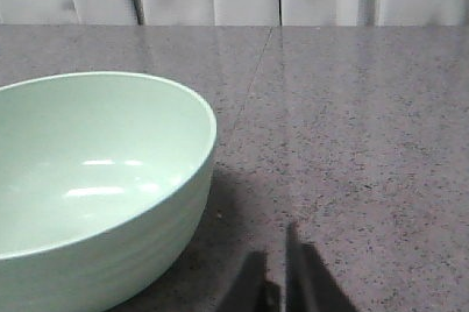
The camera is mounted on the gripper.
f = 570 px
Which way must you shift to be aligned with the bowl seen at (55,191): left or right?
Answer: Left
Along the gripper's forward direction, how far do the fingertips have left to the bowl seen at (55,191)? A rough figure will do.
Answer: Approx. 28 cm
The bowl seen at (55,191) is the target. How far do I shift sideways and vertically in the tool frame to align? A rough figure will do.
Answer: 16 cm to the left, then 12 cm down
